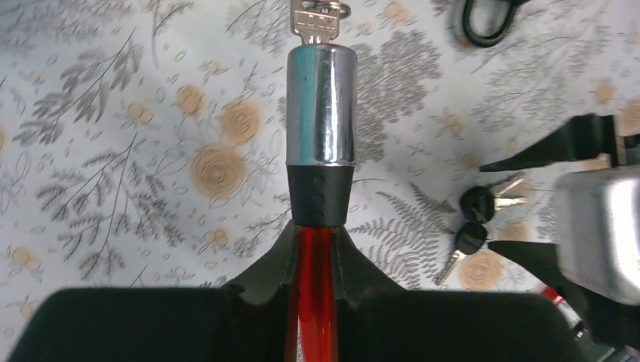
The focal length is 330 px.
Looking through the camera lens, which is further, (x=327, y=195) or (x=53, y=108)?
(x=53, y=108)

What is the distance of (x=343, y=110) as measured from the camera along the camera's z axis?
0.354 feet

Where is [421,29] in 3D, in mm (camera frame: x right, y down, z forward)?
(76, -118, 245)

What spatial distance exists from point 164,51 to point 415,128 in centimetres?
19.4

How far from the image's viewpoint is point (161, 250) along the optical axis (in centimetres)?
24.9

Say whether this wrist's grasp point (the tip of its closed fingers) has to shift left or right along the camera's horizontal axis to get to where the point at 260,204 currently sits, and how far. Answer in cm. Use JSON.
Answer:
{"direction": "left", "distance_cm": 4.6}

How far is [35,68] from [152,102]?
77 mm

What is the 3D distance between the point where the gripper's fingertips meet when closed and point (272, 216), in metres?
0.112

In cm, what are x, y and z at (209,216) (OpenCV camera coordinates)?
(-8.6, 2.4, 24.9)

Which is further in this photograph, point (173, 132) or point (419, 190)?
point (419, 190)

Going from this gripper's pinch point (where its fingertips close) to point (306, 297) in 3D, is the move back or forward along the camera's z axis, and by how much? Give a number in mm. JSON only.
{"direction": "back", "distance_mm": 38}

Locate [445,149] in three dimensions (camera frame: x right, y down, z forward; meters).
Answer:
(0.101, -0.028, 0.263)

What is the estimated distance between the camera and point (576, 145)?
0.158m

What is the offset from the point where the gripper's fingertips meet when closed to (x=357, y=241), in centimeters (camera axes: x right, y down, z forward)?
(3.1, 2.8, 11.7)

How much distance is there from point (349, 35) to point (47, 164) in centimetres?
23.7

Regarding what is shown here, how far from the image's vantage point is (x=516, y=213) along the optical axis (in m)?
0.279

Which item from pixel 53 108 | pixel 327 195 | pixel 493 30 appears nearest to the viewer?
pixel 327 195

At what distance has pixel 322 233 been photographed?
0.113 metres

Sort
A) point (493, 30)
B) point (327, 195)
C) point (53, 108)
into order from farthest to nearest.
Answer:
point (493, 30) > point (53, 108) > point (327, 195)

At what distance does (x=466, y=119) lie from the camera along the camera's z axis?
0.261 metres

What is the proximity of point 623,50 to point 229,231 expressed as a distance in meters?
0.354

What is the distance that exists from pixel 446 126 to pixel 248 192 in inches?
6.50

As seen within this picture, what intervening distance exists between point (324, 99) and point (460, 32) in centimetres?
20.0

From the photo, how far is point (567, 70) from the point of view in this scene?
0.867 feet

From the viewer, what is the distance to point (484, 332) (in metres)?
0.031

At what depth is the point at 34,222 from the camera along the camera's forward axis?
0.235 metres

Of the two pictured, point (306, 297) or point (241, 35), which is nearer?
point (306, 297)
